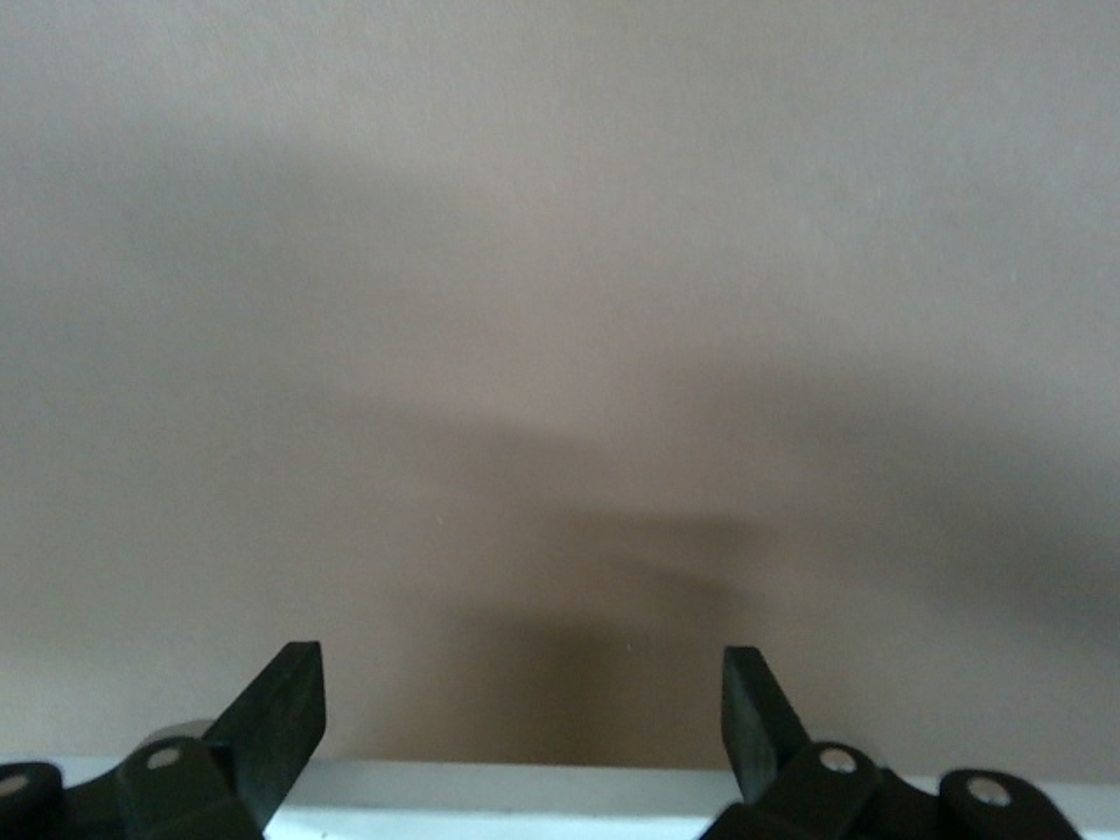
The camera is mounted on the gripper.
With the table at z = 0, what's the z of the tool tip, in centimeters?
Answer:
11.2
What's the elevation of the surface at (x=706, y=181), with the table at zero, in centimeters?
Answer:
0.0
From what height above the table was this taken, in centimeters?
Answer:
24.9
